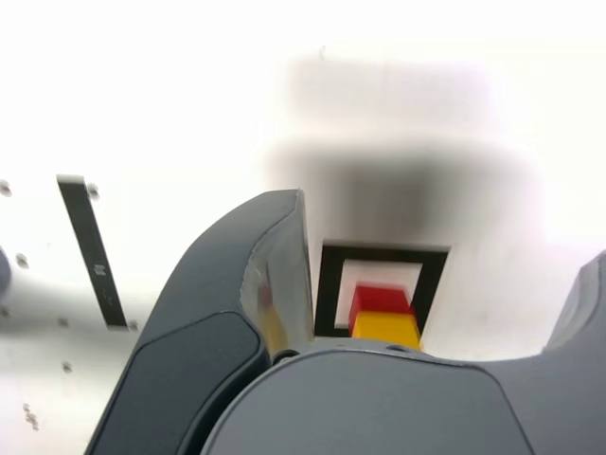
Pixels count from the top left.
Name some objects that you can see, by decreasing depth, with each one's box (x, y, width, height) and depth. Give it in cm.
red block: [348, 283, 66, 52]; 29.3 cm
yellow block: [352, 311, 68, 39]; 26.2 cm

